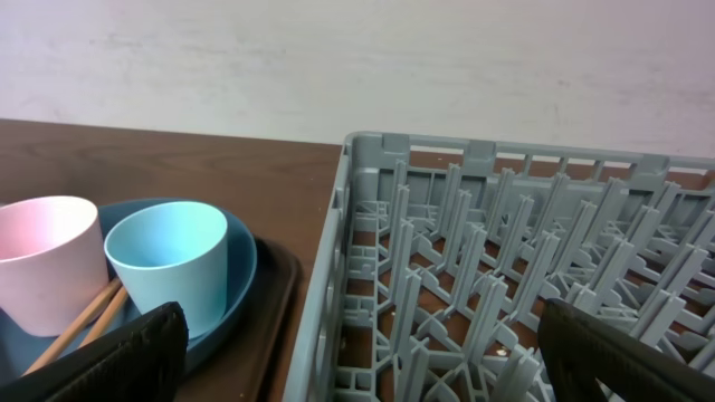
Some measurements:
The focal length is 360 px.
jaw alignment to the brown tray located at (227, 380) (cm; use signs: + is left and up) ... 8.7, -14.3
the light blue cup located at (164, 245) distance (gripper tips) (cm) ... 23.5
the pink cup located at (53, 262) approach depth from the jaw tips (cm) ... 11.7
